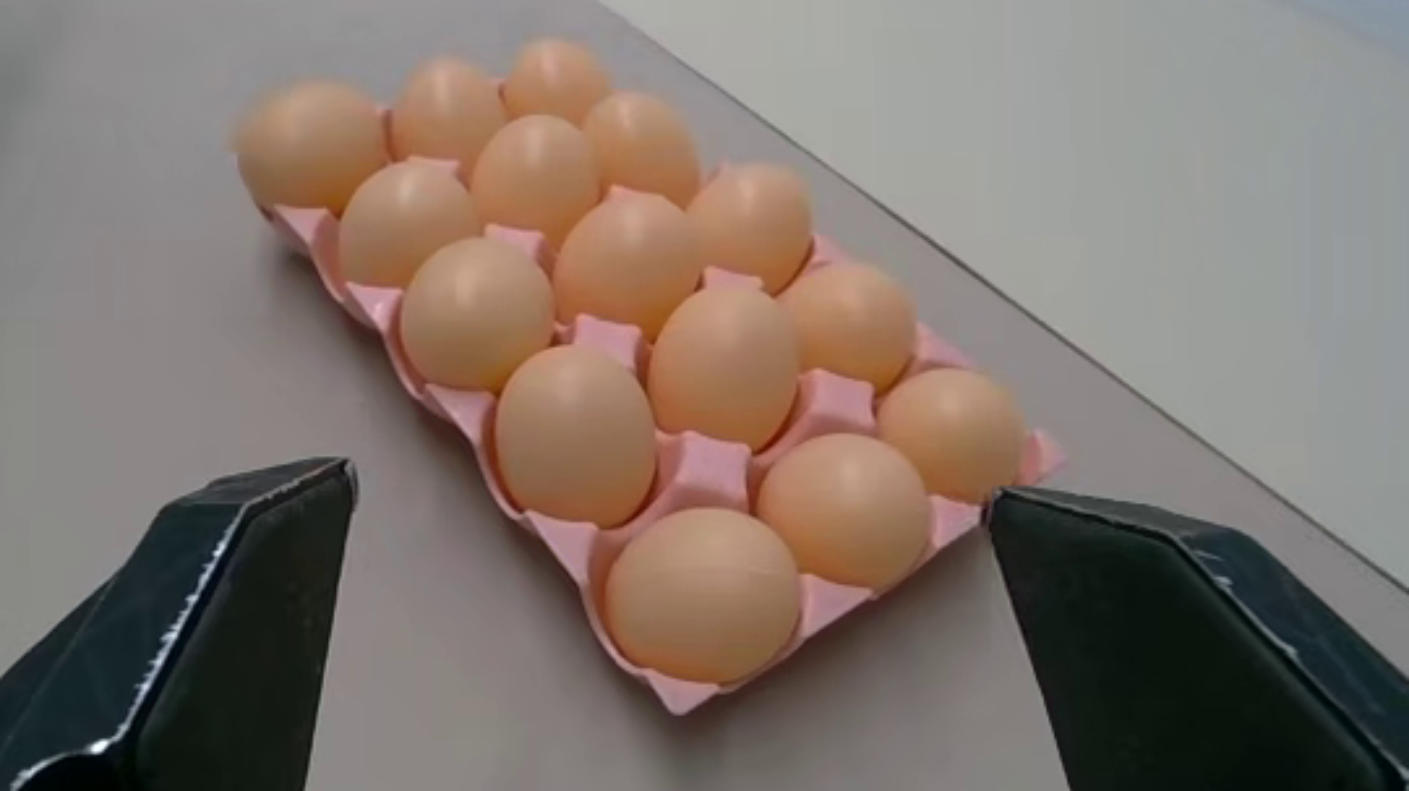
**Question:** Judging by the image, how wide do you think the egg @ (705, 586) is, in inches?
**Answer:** Around 1.7 in, I'd say.

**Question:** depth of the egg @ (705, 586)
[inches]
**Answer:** Depth: 8.7 in.

